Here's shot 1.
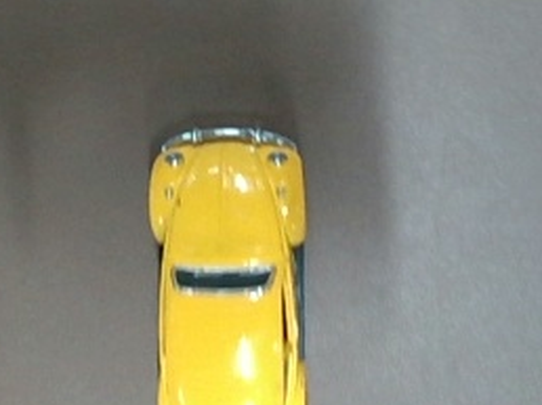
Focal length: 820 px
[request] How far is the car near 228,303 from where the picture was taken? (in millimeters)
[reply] 223 millimetres
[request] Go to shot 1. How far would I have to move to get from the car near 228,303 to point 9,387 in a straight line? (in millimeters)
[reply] 96 millimetres
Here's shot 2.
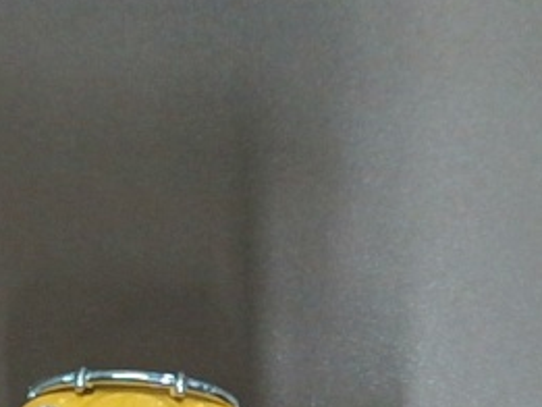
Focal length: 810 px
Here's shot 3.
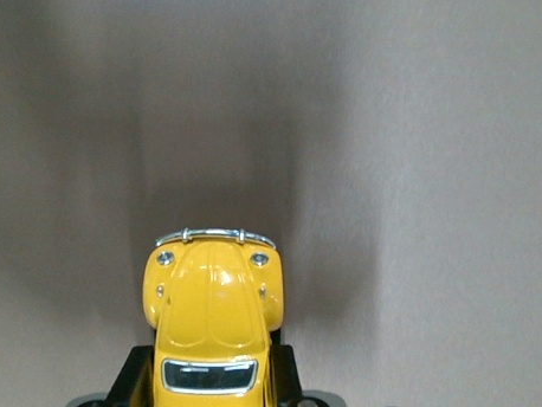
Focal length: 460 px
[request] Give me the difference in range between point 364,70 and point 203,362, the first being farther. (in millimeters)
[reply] 27 millimetres
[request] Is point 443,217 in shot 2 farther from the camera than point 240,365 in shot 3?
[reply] yep
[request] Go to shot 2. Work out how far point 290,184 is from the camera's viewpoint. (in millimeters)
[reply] 161 millimetres
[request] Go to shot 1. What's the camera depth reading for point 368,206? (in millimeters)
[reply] 256 millimetres
